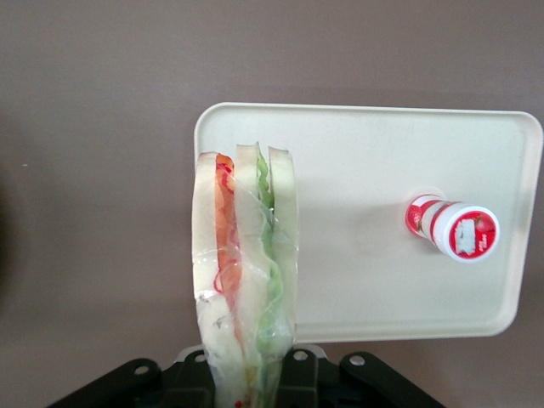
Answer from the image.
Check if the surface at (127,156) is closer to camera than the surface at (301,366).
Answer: No
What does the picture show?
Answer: A gripper with a wrapped sandwich next to an off-white tray that has a small red-and-white container on it.
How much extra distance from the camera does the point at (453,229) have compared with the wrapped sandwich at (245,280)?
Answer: My estimate is 19.1 centimetres.
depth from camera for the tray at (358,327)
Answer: Approximately 39.5 centimetres.
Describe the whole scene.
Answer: A black gripper at the bottom holds a clear-wrapped sandwich with white bread and orange-red and green fillings. Behind it, a rectangular off-white tray with rounded corners lies on a plain grey-brown surface. A small white container with red labelling lies on the right side of the tray.
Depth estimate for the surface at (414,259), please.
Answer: 38.6 centimetres.
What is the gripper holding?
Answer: It is holding a sandwich in clear wrapping.
